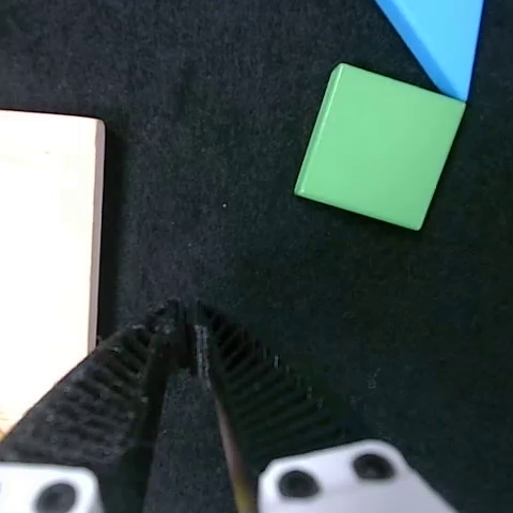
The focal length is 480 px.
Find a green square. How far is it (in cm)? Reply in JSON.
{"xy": [384, 133], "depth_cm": 12.8}
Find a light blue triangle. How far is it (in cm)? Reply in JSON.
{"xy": [438, 29], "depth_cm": 12.3}
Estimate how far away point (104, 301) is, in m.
0.145
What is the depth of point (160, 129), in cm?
13.6
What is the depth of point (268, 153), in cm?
13.7
